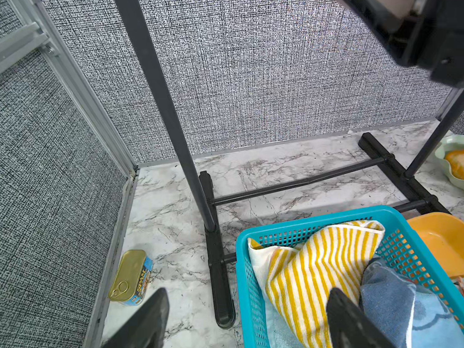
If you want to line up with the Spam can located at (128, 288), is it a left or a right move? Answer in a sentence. Aligning the TCP with the Spam can located at (128, 288) requires a shift to the left.
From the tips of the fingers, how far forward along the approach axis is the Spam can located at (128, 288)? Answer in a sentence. To be level with the Spam can located at (128, 288), the gripper must still advance 0.215 meters.
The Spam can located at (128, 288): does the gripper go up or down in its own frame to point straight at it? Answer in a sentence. To aim directly at the Spam can located at (128, 288), the end effector must shift, in its own frame, down.
